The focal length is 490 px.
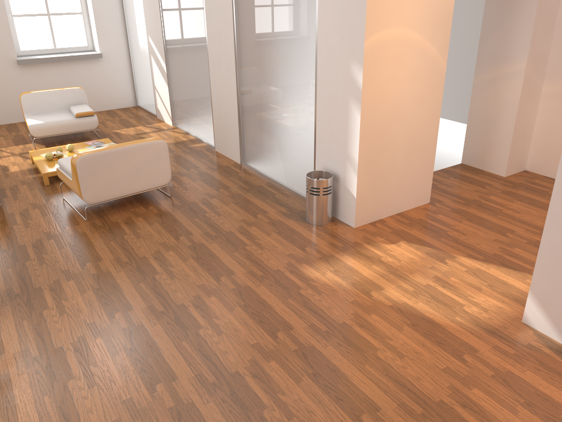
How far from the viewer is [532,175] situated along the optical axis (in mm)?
5581

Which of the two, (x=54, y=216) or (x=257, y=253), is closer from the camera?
(x=257, y=253)

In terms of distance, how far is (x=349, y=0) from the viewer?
149 inches

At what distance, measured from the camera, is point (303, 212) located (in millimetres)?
4765

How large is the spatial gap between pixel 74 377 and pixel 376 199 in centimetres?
287

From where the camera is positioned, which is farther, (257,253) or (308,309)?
(257,253)

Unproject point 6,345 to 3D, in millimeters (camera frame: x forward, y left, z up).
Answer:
(3039, 1715, -841)

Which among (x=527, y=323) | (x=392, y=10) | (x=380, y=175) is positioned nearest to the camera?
(x=527, y=323)

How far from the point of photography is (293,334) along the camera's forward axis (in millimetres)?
3098

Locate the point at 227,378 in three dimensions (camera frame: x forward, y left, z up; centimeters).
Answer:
(276, 30, -95)

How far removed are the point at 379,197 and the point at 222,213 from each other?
1520mm

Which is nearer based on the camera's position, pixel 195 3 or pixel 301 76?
pixel 301 76

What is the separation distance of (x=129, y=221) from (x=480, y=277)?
3122 mm

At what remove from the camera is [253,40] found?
16.9 feet

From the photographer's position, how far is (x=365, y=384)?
2.70 meters

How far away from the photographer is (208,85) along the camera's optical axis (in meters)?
6.36

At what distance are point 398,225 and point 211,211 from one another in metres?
1.80

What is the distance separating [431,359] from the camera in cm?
287

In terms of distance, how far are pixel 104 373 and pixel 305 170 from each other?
110 inches

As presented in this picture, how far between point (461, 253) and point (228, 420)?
2.42m

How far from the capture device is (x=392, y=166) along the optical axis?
4.43 meters

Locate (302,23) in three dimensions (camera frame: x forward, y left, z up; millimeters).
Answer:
(4385, -195, 1689)

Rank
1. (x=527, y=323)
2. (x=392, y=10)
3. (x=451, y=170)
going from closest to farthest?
(x=527, y=323)
(x=392, y=10)
(x=451, y=170)
